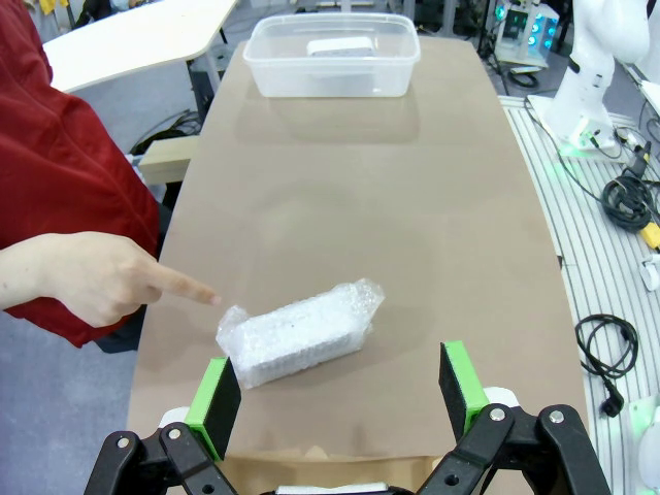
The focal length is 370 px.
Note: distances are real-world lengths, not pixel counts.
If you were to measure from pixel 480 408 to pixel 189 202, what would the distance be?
0.566 m

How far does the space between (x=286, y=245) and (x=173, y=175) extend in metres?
1.359

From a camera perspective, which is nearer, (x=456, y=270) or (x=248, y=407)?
(x=248, y=407)

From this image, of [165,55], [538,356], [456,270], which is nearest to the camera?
[538,356]

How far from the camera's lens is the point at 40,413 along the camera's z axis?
1226mm

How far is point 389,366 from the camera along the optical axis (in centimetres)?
43.5

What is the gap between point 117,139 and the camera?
2.039 m

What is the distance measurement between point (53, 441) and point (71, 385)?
29.3cm

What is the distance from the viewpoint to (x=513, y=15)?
2.159 m

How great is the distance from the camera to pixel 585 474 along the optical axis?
0.210ft

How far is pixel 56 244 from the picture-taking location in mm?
307

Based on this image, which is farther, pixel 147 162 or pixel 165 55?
pixel 147 162

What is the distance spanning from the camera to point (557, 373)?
413mm

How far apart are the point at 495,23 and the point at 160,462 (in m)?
3.013

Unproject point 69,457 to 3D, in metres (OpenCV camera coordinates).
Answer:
(-1.124, 0.864, 1.136)

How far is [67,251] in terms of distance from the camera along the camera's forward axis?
30.4 cm

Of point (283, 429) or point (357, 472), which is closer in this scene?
point (357, 472)

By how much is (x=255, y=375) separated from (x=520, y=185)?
1.653ft

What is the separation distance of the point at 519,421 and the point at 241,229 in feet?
1.632

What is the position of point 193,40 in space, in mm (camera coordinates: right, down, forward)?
(-395, -601, 885)

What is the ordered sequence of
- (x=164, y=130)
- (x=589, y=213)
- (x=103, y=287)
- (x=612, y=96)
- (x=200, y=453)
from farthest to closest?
1. (x=612, y=96)
2. (x=164, y=130)
3. (x=589, y=213)
4. (x=103, y=287)
5. (x=200, y=453)

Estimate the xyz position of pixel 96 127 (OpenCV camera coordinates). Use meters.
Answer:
(-0.412, -0.221, 0.535)

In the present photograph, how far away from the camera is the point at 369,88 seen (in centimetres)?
66.5
